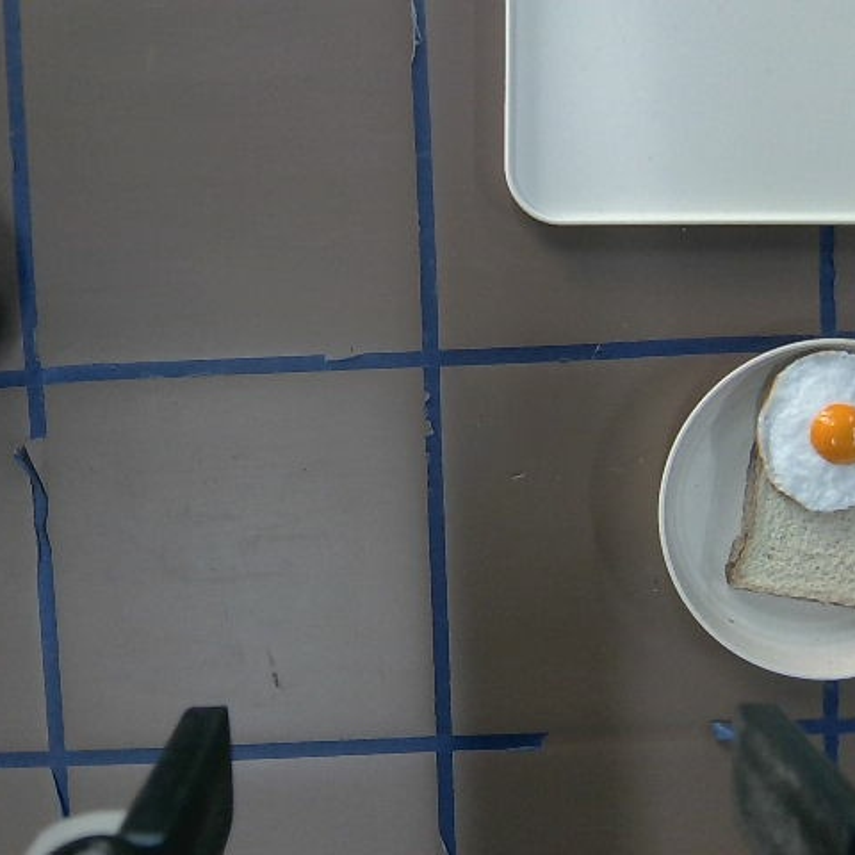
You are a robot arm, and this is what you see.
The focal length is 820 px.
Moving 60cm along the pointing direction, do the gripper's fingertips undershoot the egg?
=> No
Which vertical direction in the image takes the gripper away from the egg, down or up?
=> Down
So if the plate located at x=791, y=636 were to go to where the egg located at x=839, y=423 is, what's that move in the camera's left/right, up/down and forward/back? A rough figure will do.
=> Right 1cm; up 13cm; back 3cm
